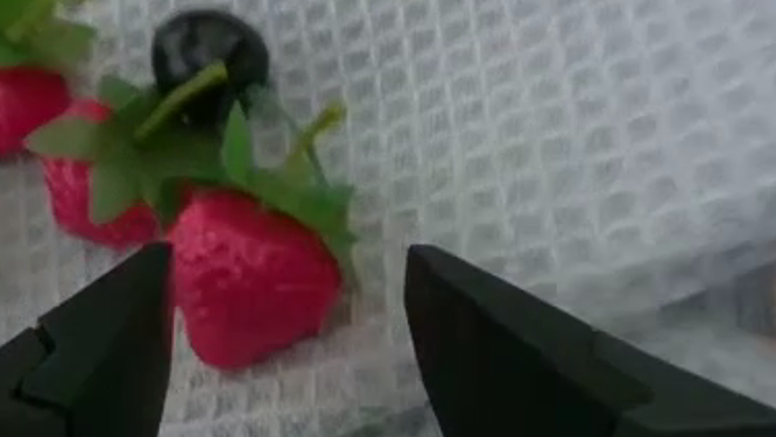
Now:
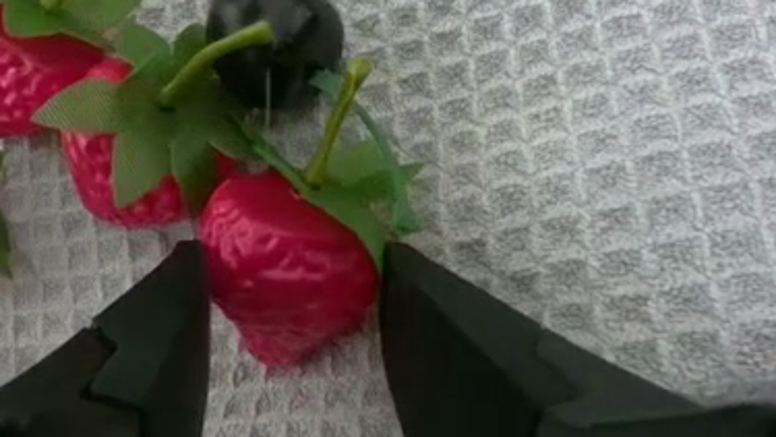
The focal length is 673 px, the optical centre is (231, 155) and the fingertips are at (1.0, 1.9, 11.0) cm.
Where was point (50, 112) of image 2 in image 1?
[34, 142]
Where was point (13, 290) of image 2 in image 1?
out of view
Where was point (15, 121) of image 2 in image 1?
out of view
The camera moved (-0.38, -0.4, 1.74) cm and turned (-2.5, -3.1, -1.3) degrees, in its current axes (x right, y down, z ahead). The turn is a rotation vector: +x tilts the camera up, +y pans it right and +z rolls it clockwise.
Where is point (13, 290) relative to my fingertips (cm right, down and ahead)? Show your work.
Same point in image 1: out of view, so can't triangulate
Depth ≈ 14.1 cm
Right of the camera = (x - centre x) × depth / focal length = (13 - 231) × 14.1 / 673 = -4.6 cm
Down from the camera = (y - centre y) × depth / focal length = (290 - 155) × 14.1 / 673 = 2.8 cm
From the fingertips = (right, down, depth) - fingertips = (-4.6, 2.8, 14.1) - (1.0, 1.9, 11.0) = (-5.6, 0.9, 3.1) cm
Is that point where the fingertips would close? no
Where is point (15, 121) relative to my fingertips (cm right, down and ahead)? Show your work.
Same point in image 1: out of view, so can't triangulate
Depth ≈ 13.1 cm
Right of the camera = (x - centre x) × depth / focal length = (15 - 231) × 13.1 / 673 = -4.2 cm
Down from the camera = (y - centre y) × depth / focal length = (121 - 155) × 13.1 / 673 = -0.7 cm
From the fingertips = (right, down, depth) - fingertips = (-4.2, -0.7, 13.1) - (1.0, 1.9, 11.0) = (-5.2, -2.6, 2.1) cm
Is that point where the fingertips would close? no
